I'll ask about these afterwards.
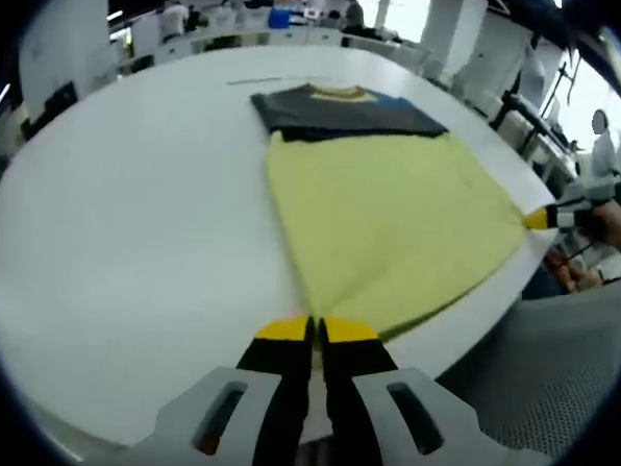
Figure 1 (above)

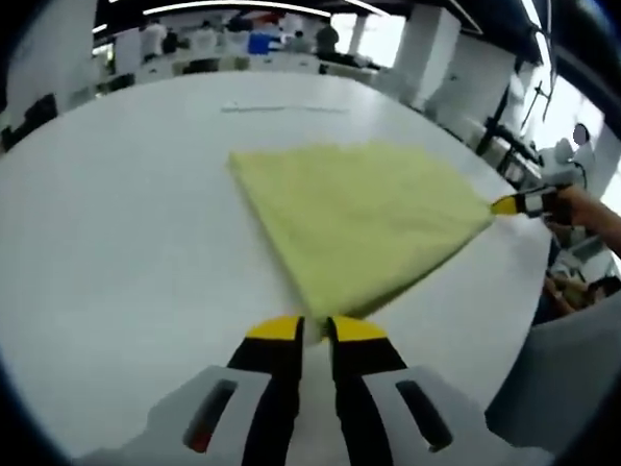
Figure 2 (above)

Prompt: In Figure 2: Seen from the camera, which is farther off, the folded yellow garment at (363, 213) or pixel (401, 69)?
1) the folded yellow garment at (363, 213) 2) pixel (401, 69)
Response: 2)

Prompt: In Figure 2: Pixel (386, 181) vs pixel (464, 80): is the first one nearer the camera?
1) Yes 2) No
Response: 1)

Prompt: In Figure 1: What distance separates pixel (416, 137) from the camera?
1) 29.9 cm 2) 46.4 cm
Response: 1)

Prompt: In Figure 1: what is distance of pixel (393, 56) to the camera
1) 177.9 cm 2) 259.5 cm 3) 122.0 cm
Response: 1)

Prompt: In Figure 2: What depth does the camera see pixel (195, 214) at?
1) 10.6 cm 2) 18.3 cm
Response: 2)

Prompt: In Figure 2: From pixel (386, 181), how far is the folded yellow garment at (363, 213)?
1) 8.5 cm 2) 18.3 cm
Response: 1)

